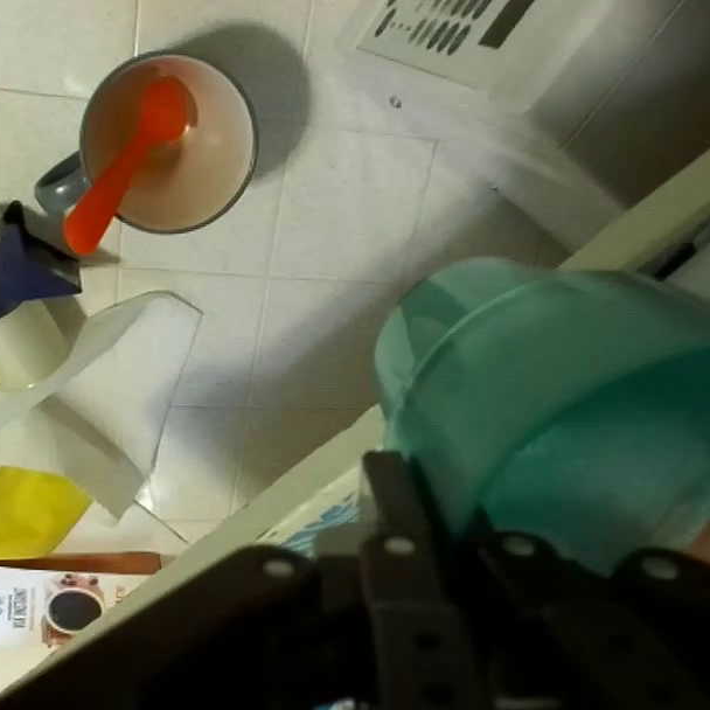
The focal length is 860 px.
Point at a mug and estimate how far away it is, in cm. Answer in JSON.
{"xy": [189, 182], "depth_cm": 51.2}
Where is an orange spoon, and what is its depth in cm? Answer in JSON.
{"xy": [164, 97], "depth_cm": 51.5}
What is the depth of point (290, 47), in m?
0.552
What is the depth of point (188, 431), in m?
0.674
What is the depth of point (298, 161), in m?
0.590
